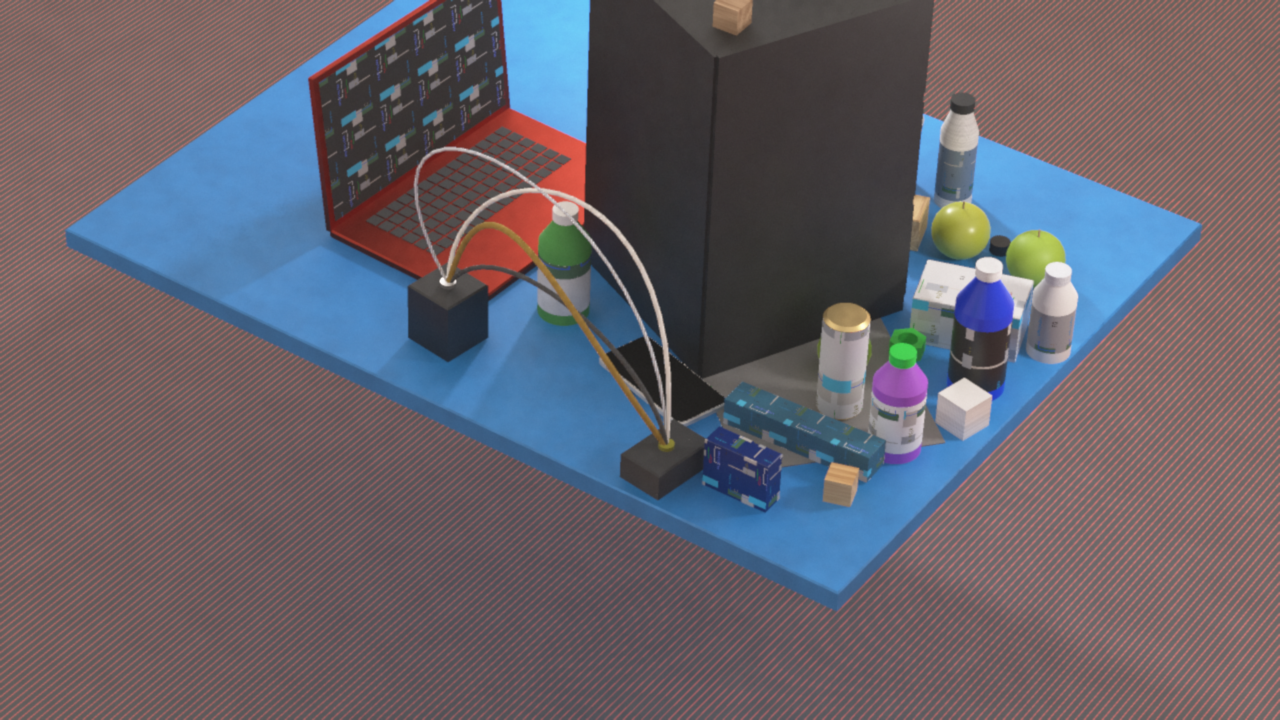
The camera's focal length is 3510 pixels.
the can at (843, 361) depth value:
395 cm
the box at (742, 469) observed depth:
386 cm
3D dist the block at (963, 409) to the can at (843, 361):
15 cm
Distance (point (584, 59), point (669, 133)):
67 cm
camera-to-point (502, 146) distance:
439 cm
